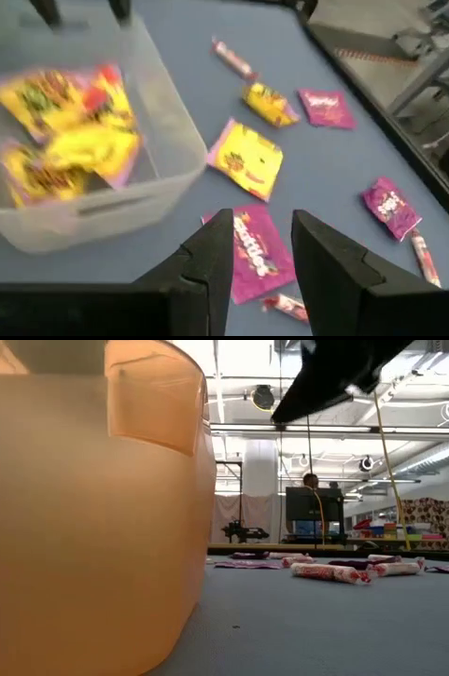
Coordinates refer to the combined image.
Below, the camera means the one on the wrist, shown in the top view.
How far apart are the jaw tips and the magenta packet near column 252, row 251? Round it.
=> It's 7 in.
